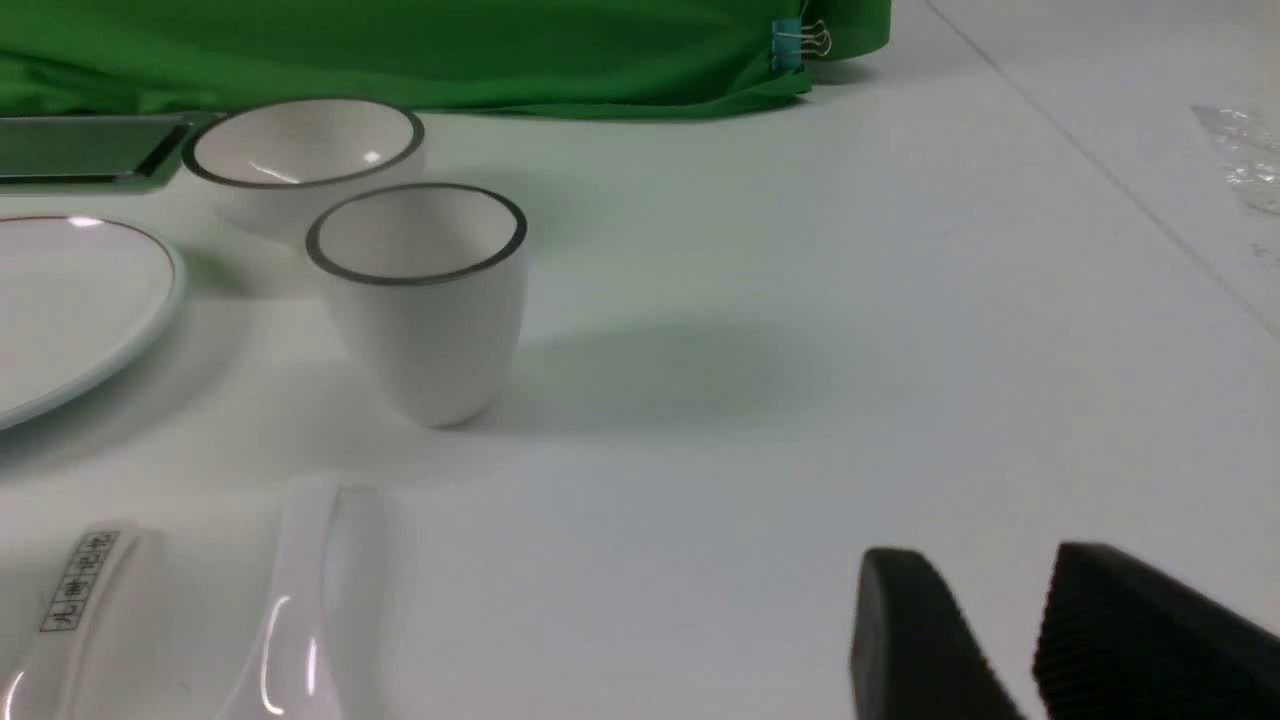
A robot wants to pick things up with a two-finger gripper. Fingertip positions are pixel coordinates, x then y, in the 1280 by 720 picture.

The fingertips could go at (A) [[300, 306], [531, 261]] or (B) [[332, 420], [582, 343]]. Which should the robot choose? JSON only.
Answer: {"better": "A", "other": "slips"}

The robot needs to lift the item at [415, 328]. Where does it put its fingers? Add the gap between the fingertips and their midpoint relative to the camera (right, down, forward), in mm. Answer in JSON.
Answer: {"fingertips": [[303, 308], [543, 279]], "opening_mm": 90, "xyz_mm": [-89, -32, 350]}

